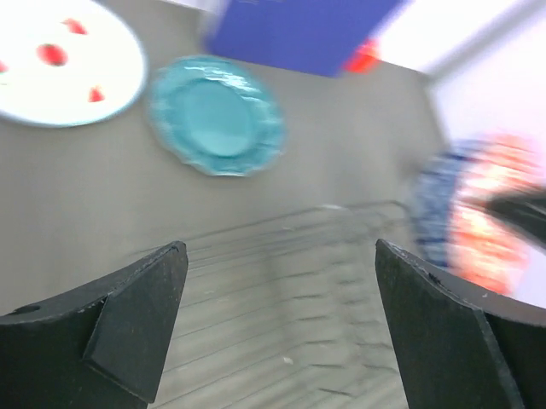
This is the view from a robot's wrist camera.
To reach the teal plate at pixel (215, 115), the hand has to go left.
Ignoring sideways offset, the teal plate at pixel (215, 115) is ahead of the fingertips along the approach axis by thirty-five centimetres.
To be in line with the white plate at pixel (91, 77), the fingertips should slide twenty-five centimetres left.
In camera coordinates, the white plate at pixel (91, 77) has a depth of forty-three centimetres.
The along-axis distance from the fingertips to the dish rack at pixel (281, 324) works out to nine centimetres.
